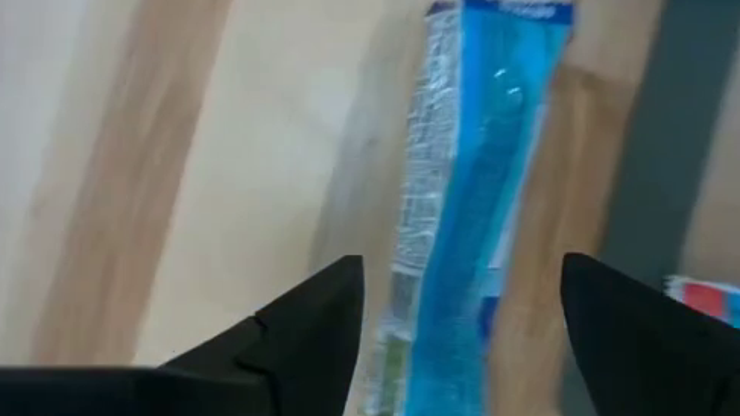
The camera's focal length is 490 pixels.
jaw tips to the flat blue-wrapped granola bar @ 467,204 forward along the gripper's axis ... 2.0 centimetres.
